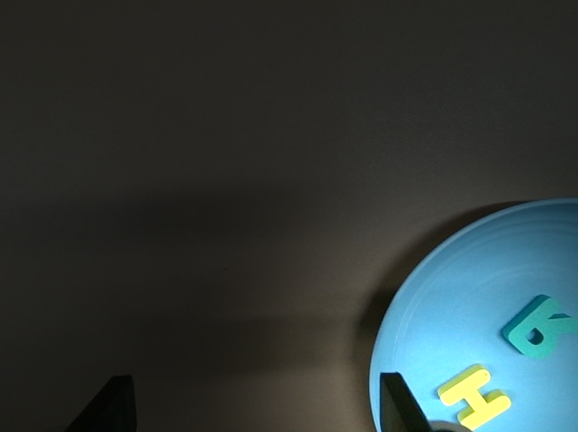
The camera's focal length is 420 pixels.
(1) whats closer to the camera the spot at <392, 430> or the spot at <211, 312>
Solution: spot at <392, 430>
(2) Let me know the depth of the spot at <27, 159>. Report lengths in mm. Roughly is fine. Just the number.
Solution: 243
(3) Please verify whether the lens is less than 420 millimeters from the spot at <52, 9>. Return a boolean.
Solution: true
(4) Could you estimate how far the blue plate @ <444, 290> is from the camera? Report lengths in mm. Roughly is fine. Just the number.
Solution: 234
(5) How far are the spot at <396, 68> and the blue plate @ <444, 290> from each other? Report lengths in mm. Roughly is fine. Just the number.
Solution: 126
